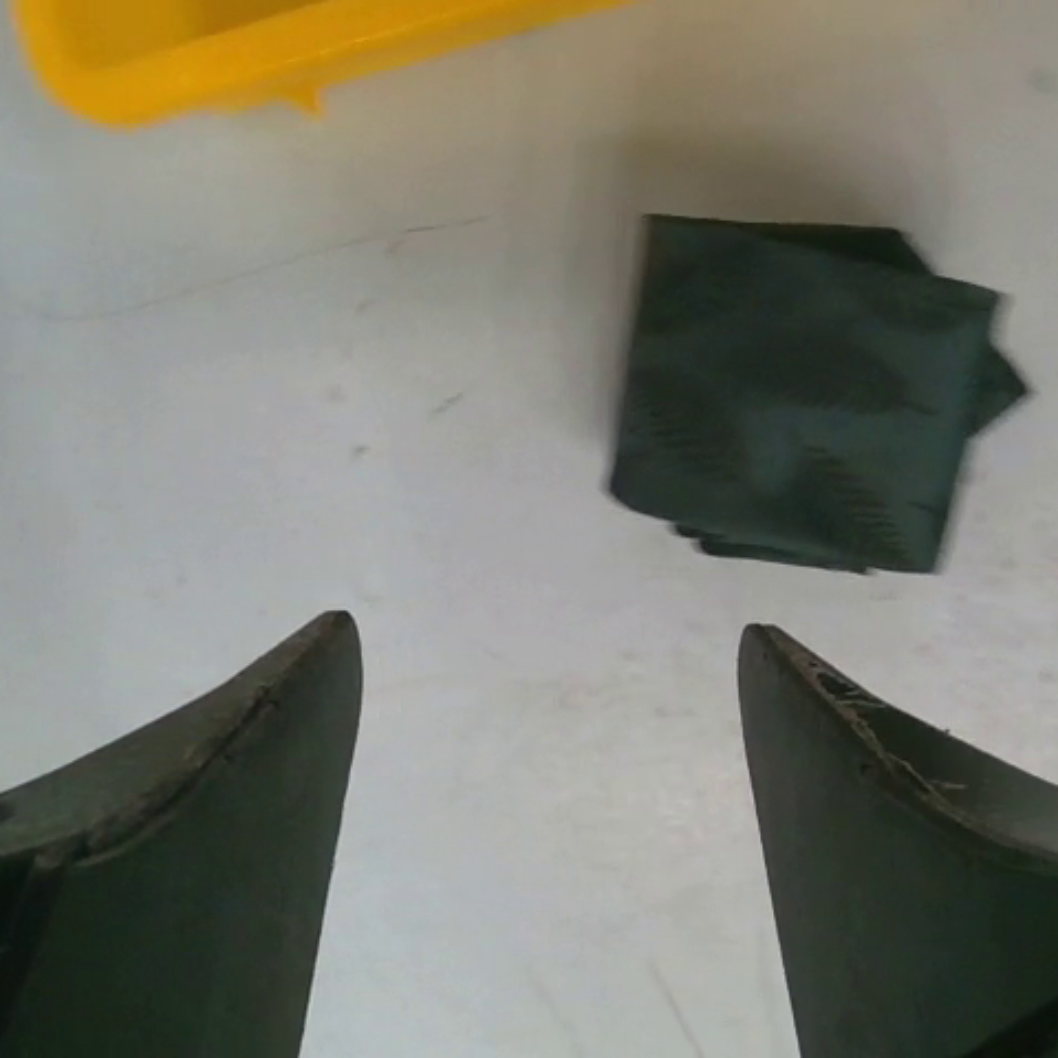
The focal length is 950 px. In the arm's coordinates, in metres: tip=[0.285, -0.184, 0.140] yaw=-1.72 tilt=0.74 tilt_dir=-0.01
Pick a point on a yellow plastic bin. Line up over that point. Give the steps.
Yellow plastic bin: at (254, 56)
Where the gripper would land: (602, 522)
Error right in the picture ≈ -0.074 m
Error up in the picture ≈ 0.113 m
Picture right, in the arm's axes = (cos(yaw), sin(yaw)) = (cos(-1.72), sin(-1.72)) = (-0.149, -0.989)
Picture up, in the arm's axes = (-sin(yaw), cos(yaw)) = (0.989, -0.149)
Move = error right × picture right + error up × picture up = -0.074 × (-0.149, -0.989) + 0.113 × (0.989, -0.149) = (0.123, 0.056) m
Goal = tip + move = (0.285, -0.184) + (0.123, 0.056) = (0.408, -0.128) m
Distance to move = √(0.123² + 0.056²) = 0.135 m
Lined up already (within 0.02 m)? 0.135 ≥ 0.02, so no
